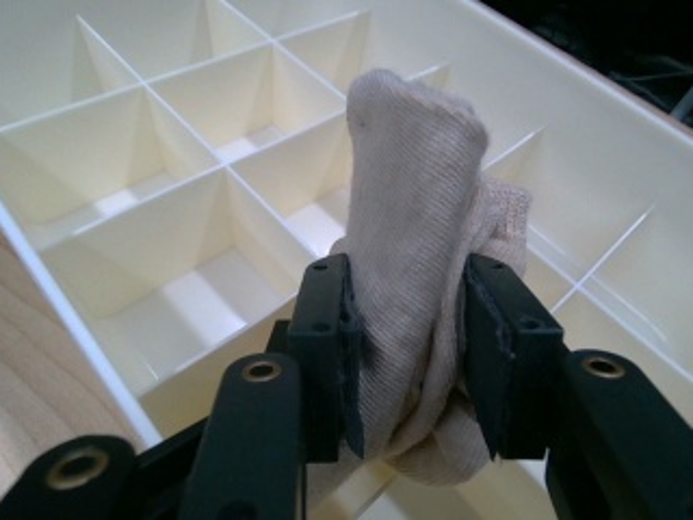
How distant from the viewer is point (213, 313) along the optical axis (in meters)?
0.188

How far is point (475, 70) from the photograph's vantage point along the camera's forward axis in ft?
0.716

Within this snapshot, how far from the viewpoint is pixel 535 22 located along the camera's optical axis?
5.542 feet

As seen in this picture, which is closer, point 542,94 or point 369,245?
point 369,245

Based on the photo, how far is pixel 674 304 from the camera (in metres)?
0.194

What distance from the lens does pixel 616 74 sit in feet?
5.167

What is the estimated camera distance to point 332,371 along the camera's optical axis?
0.072 meters

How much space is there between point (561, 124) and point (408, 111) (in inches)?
5.89

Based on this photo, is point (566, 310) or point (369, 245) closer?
point (369, 245)

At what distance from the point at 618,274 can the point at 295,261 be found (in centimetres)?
14.6

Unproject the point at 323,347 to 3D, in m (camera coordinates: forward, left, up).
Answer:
(0.072, 0.003, -0.013)

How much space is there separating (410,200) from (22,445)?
0.508 feet

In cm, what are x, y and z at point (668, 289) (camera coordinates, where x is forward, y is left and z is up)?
(19.4, -13.7, -1.2)

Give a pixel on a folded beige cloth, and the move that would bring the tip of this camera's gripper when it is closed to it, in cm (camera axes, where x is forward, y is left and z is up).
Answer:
[416,241], offset (-2.9, 0.1, 1.0)

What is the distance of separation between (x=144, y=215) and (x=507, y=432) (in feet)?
0.438

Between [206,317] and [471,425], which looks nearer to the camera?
[471,425]

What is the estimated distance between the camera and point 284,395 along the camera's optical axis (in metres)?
0.063

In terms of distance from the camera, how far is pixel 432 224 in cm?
8.1
